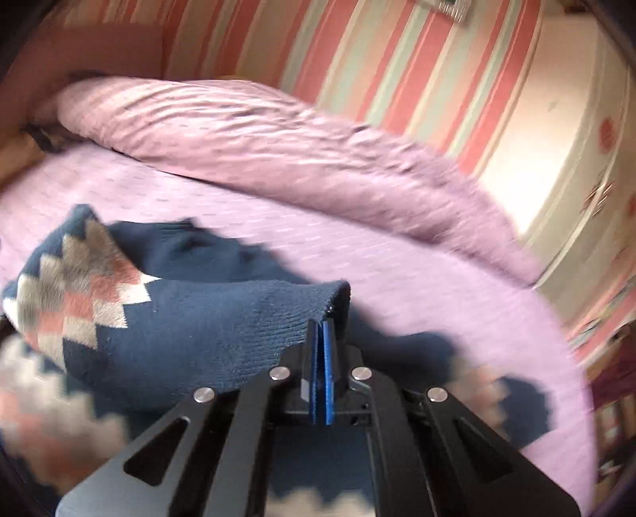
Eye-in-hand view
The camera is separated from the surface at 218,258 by 30.2 centimeters.
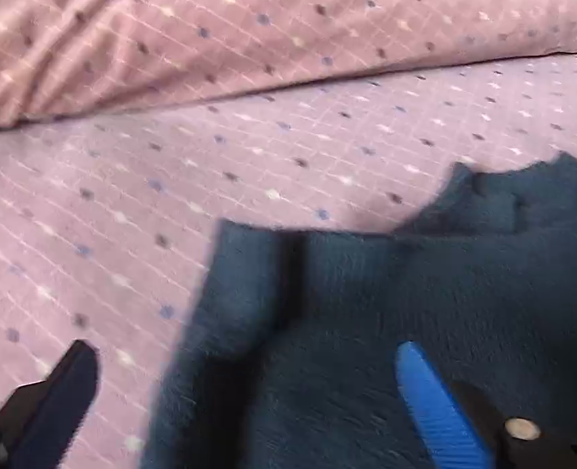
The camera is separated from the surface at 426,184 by 29.1 centimeters.
